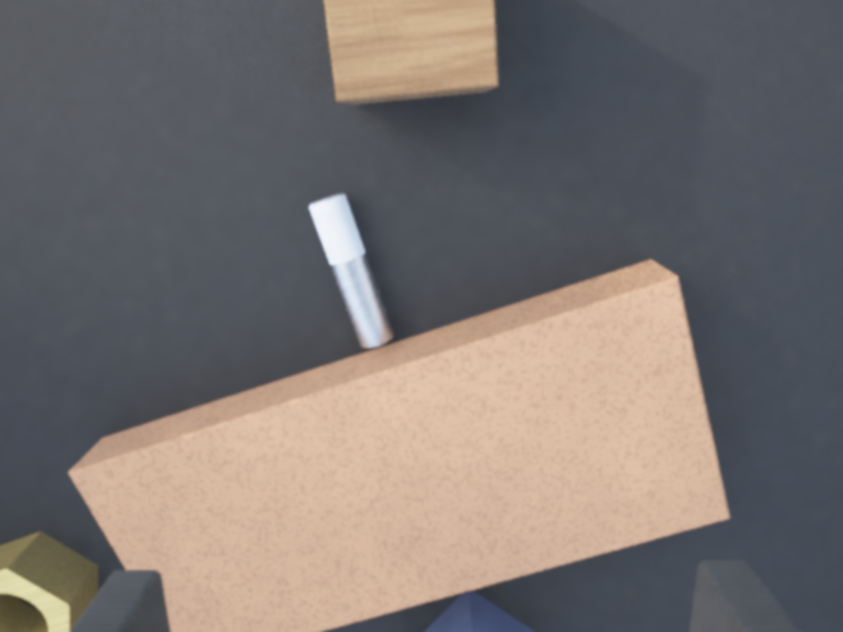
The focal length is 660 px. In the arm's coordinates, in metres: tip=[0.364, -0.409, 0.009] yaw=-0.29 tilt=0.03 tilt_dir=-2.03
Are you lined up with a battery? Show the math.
Battery: pixel (351, 271)
Spot straight below the gripper: (428, 417)
Gap right in the image: about -0.021 m
Gap up in the image: about 0.040 m
Image right, in the arm's axes = (cos(yaw), sin(yaw)) = (cos(-0.29), sin(-0.29)) = (0.958, -0.286)
Image up, in the arm's axes = (-sin(yaw), cos(yaw)) = (0.286, 0.958)
Move = gap right * image right + gap up * image up = -0.021 * (0.958, -0.286) + 0.040 * (0.286, 0.958) = (-0.009, 0.044) m
New position = tip + move = (0.364, -0.409) + (-0.009, 0.044) = (0.355, -0.365) m
Distance to move = sqrt((-0.009)^2 + 0.044^2) = 0.045 m
Lined up (within 0.02 m)? 0.045 >= 0.02, so no
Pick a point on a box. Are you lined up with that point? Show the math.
Box: pixel (418, 468)
Spot straight below the gripper: (428, 417)
Gap right in the image: about -0.002 m
Gap up in the image: about -0.016 m
Image right, in the arm's axes = (cos(yaw), sin(yaw)) = (cos(-0.29), sin(-0.29)) = (0.958, -0.286)
Image up, in the arm's axes = (-sin(yaw), cos(yaw)) = (0.286, 0.958)
Move = gap right * image right + gap up * image up = -0.002 * (0.958, -0.286) + (-0.016) * (0.286, 0.958) = (-0.006, -0.015) m
New position = tip + move = (0.364, -0.409) + (-0.006, -0.015) = (0.358, -0.424) m
Distance to move = sqrt((-0.006)^2 + (-0.015)^2) = 0.016 m
Lined up (within 0.02 m)? 0.016 < 0.02, so yes
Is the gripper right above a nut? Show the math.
Nut: pixel (11, 619)
Spot straight below the gripper: (428, 417)
Gap right in the image: about -0.147 m
Gap up in the image: about -0.084 m
Image right, in the arm's axes = (cos(yaw), sin(yaw)) = (cos(-0.29), sin(-0.29)) = (0.958, -0.286)
Image up, in the arm's axes = (-sin(yaw), cos(yaw)) = (0.286, 0.958)
Move = gap right * image right + gap up * image up = -0.147 * (0.958, -0.286) + (-0.084) * (0.286, 0.958) = (-0.165, -0.038) m
New position = tip + move = (0.364, -0.409) + (-0.165, -0.038) = (0.199, -0.447) m
Distance to move = sqrt((-0.165)^2 + (-0.038)^2) = 0.169 m
Lined up (within 0.02 m)? 0.169 >= 0.02, so no
